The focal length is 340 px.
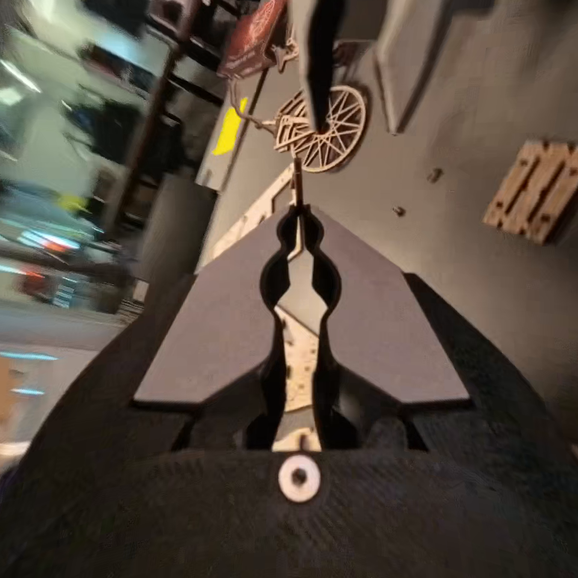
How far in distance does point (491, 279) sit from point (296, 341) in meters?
0.130

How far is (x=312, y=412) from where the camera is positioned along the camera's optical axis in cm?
20.8

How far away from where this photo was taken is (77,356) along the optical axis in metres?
4.815

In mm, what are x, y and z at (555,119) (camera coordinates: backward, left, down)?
(-119, -102, -65)

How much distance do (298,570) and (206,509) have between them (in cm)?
1.4

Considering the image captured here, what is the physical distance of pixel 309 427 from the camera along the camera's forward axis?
0.678 feet

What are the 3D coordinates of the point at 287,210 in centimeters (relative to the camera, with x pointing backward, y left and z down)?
(-12.3, 0.0, -3.0)

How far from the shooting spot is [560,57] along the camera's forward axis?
121 mm

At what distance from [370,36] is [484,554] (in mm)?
184

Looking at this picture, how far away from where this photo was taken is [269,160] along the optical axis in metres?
0.342

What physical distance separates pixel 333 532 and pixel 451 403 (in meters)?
0.032

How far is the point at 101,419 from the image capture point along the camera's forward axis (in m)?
0.066

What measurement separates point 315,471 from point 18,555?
4.1 cm

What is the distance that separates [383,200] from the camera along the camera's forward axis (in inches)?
7.50

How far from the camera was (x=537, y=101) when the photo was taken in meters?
0.126

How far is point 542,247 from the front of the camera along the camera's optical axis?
0.118 metres

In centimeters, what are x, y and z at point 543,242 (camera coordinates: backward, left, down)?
(-11.7, -9.1, -1.7)
